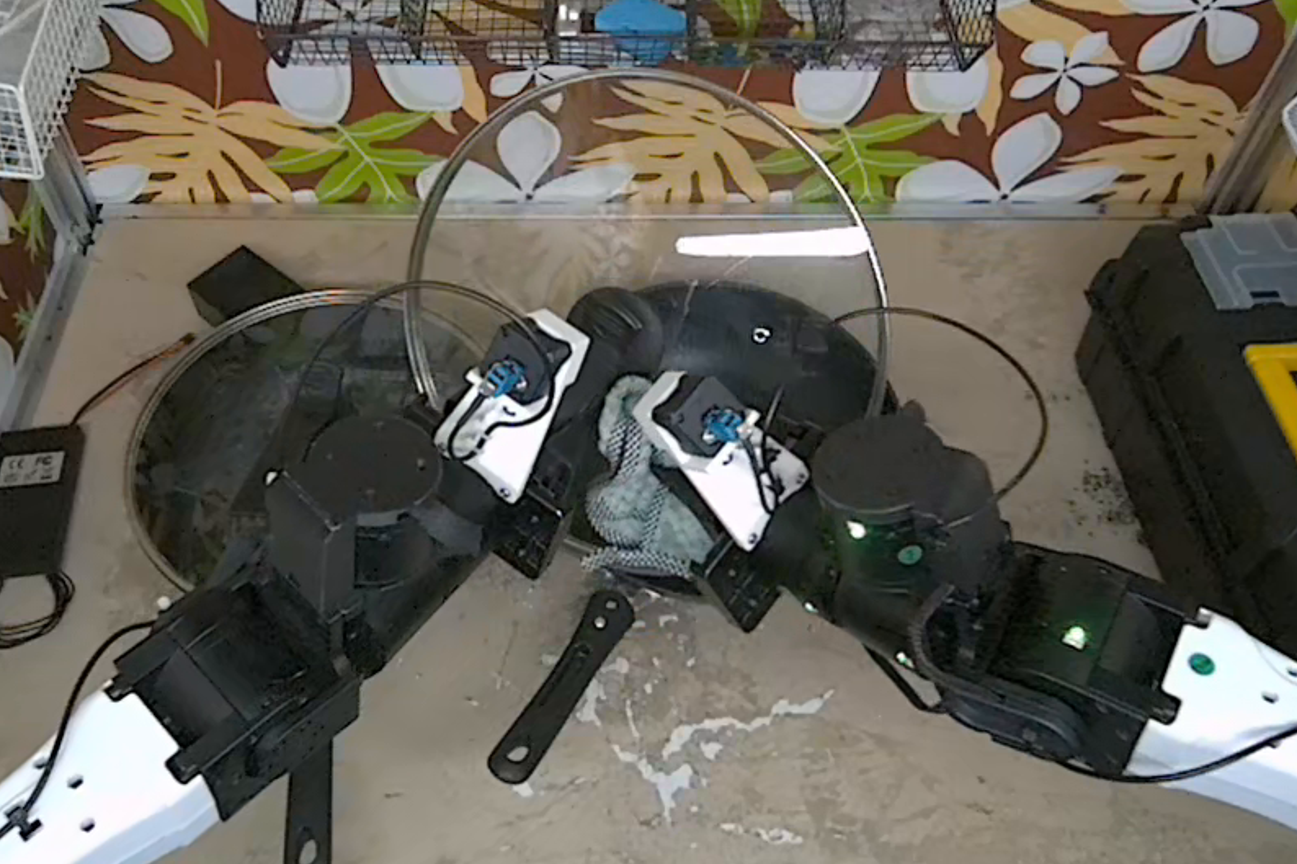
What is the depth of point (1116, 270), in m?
1.015
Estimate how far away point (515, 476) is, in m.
0.599
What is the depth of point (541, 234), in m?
0.882
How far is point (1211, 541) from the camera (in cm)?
87.5
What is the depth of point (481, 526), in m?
0.592
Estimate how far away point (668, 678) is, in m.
0.923
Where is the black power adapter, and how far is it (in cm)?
(25, 528), 99.8 cm
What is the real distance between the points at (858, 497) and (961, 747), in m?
0.487
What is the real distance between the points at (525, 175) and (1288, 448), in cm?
73.5
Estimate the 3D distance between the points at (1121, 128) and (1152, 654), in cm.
83.9
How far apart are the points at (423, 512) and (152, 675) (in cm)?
13.5
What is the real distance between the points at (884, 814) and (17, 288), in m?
0.913
